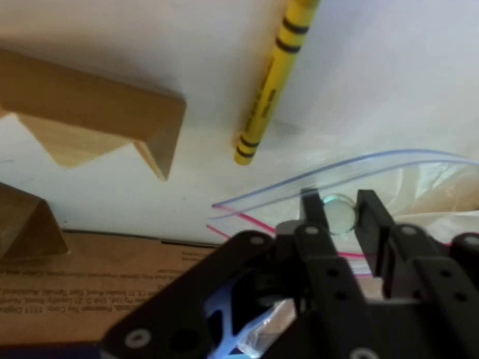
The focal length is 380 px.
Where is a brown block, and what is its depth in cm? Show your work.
Pixel: (86, 114)
Opposite edges: (51, 157), (68, 68)
Apparent size = sqrt((68 - 51)**2 + (157 - 68)**2) = 91 px
Real size ~ 2.6 cm
Distance = focal length * real size / apparent size = 380 * 2.6 / 91 = 10.9 cm
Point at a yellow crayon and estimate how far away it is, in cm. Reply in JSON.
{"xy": [252, 135], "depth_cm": 14.2}
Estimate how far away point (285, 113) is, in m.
0.146
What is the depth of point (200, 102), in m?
0.133
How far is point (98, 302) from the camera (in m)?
0.176
